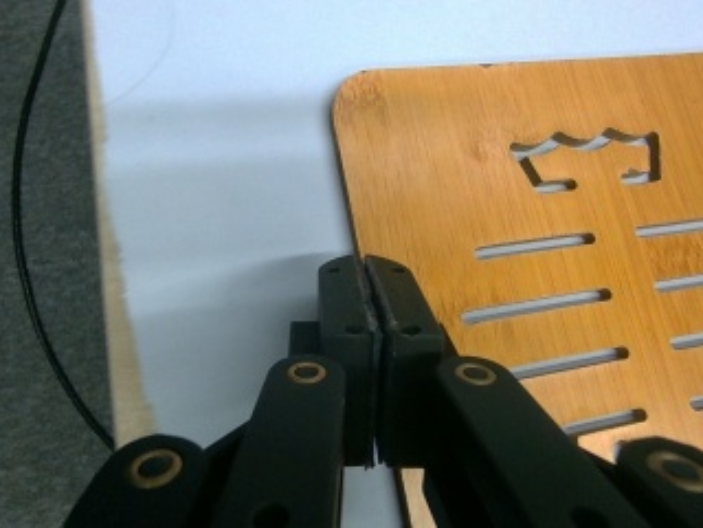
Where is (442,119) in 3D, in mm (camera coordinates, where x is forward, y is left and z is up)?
(135, -25, 40)

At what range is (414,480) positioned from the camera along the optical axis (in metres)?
0.093

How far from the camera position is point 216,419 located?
106 millimetres

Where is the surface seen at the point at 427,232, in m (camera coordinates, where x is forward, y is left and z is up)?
(0.126, -0.019, 0.008)

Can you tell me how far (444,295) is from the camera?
12.3cm

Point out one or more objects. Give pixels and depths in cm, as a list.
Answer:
- coaster (565,199): 13.7 cm

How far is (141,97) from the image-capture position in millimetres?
119

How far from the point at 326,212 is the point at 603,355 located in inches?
3.21

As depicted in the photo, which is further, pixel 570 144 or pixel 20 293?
pixel 20 293

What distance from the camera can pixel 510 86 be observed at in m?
0.142

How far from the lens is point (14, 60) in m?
0.775

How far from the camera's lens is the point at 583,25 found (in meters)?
0.154

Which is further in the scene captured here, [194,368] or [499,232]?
[499,232]

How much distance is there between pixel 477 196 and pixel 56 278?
2.528 feet

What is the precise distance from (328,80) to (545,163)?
0.216ft

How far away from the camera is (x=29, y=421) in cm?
67.0

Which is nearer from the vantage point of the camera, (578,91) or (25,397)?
(578,91)

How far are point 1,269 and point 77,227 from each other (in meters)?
0.129
